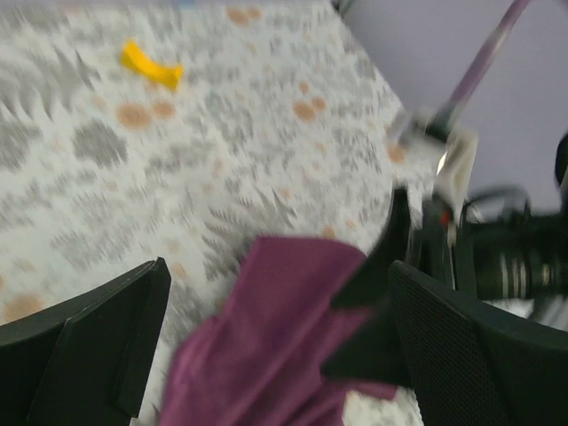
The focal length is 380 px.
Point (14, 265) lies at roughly 0.341 m from the camera.
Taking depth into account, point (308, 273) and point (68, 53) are 0.399 m apart.
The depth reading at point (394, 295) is 0.140 m.
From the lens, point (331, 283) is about 0.463 m away.
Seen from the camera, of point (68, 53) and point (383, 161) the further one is point (383, 161).
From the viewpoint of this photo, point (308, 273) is 0.469 m away.
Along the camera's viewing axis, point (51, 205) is 0.378 m out.
